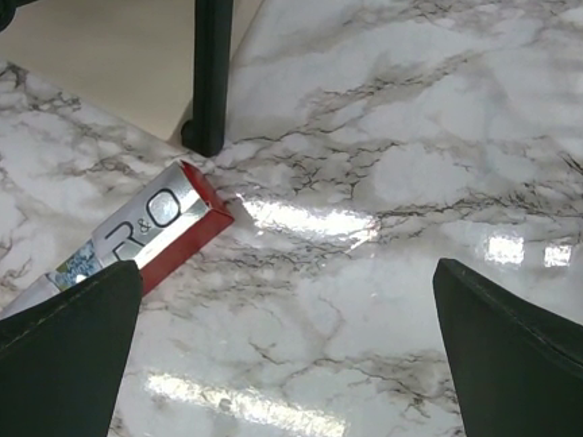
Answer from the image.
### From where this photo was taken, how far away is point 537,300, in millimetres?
329 mm

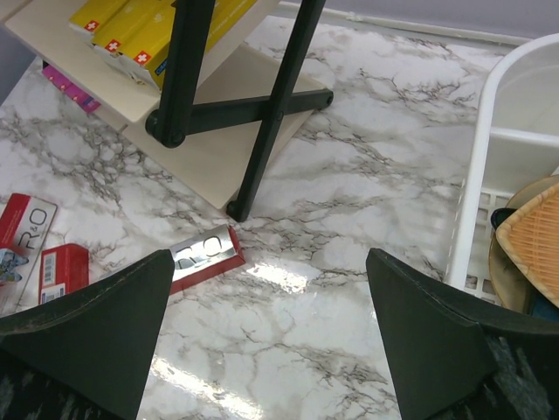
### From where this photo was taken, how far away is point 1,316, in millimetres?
497 mm

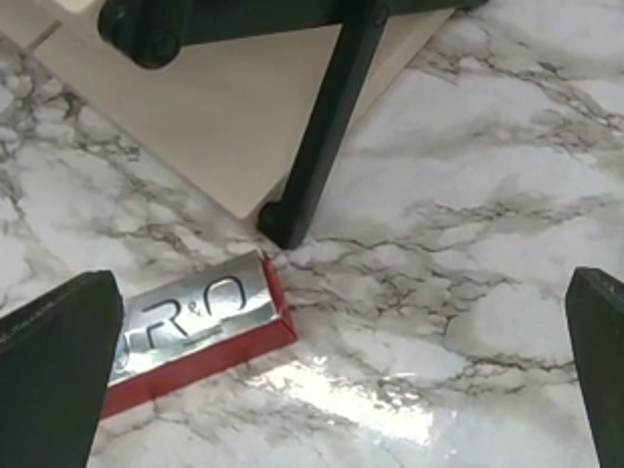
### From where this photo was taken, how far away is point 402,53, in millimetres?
543 mm

